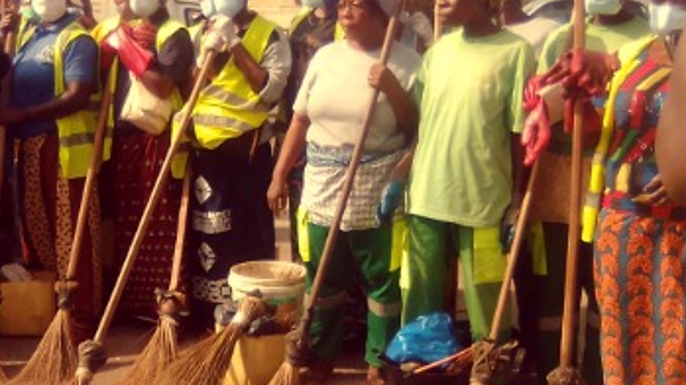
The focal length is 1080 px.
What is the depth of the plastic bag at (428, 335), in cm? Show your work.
Edges: (384, 354), (457, 330)
Real size ≈ 33.7 cm
Apparent size = √((457 - 384)² + (354 - 330)²) = 77 px
Distance = focal length × real size / apparent size = 1080 × 33.7 / 77 = 472.7 cm
